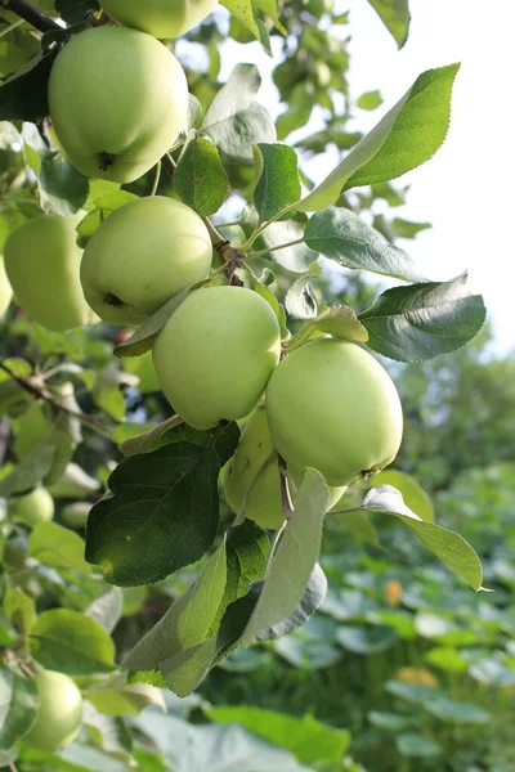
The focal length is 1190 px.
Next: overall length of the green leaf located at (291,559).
0.070 m

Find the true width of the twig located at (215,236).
0.005 m

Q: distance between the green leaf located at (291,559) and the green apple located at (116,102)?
0.230 m

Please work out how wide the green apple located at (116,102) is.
0.065 m

